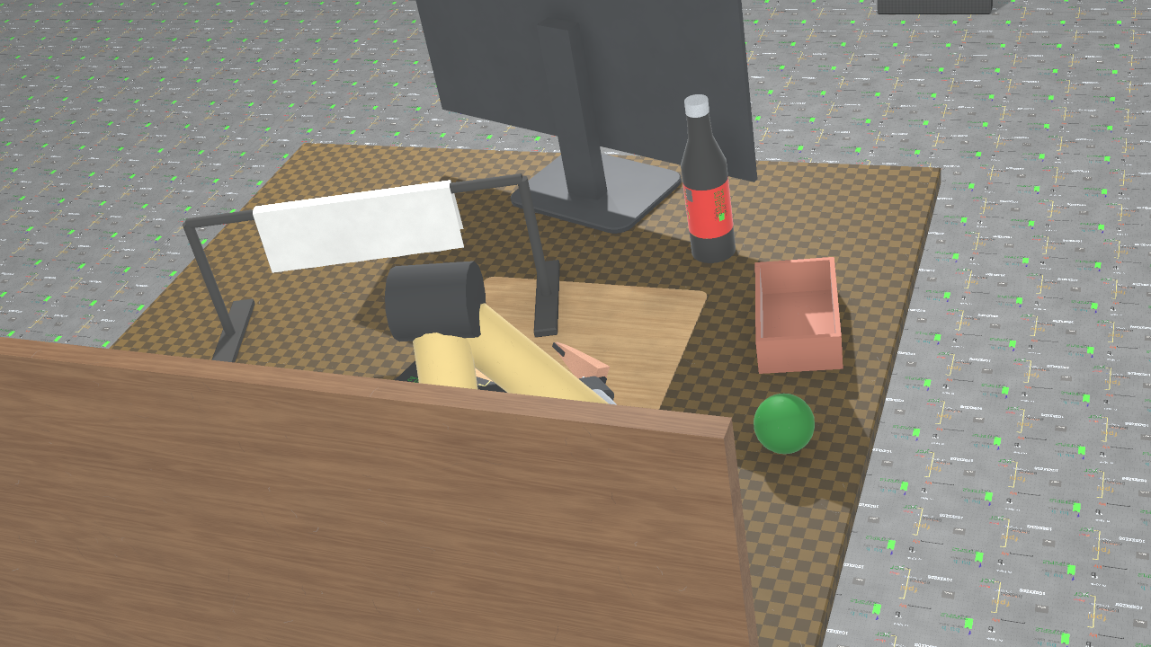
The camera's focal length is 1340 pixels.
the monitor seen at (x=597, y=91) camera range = 1.9 m
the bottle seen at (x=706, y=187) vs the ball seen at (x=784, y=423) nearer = the ball
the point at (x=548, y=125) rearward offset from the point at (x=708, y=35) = 0.3 m
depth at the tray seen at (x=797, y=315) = 1.7 m
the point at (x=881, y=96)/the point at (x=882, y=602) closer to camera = the point at (x=882, y=602)
